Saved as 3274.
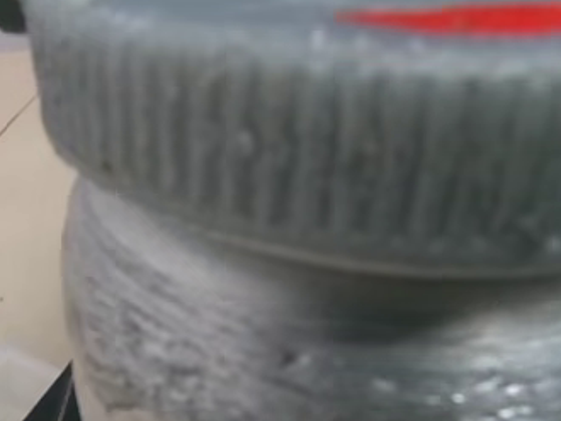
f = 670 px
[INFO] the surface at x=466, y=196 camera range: 1.9 inches
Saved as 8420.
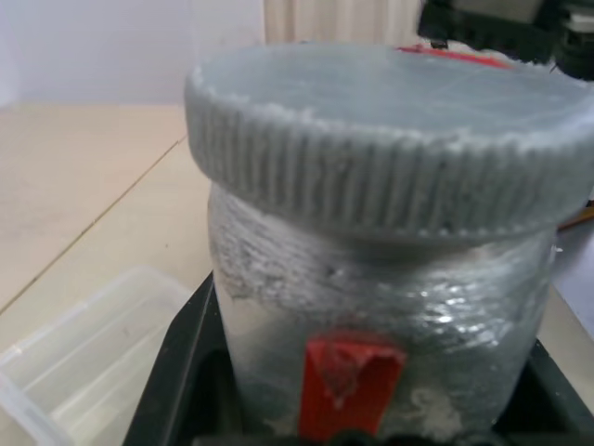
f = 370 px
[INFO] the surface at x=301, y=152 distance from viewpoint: 1.8 inches
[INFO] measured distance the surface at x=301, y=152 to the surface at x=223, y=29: 33.9 inches
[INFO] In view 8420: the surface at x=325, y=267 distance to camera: 2.1 inches
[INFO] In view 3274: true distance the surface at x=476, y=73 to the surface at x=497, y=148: 0.2 inches
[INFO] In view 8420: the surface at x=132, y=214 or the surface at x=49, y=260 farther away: the surface at x=132, y=214
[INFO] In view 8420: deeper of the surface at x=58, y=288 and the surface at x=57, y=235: the surface at x=57, y=235
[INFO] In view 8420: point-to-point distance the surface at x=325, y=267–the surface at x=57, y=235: 13.3 inches
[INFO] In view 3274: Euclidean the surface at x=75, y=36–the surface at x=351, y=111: 0.9 inches
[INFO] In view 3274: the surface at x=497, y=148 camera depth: 1.8 inches
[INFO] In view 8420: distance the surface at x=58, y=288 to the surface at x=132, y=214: 4.0 inches
